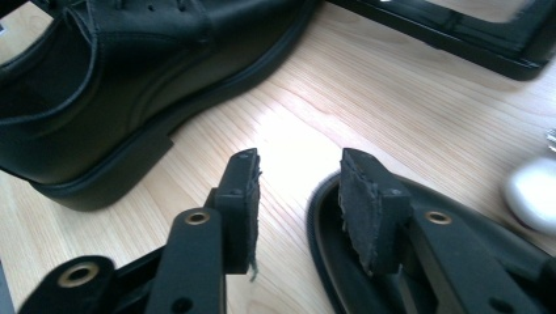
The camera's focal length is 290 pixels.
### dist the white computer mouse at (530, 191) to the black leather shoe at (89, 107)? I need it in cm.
23.9

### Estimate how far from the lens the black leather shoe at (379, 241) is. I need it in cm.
9.5

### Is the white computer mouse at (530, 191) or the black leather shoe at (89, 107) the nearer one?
white computer mouse

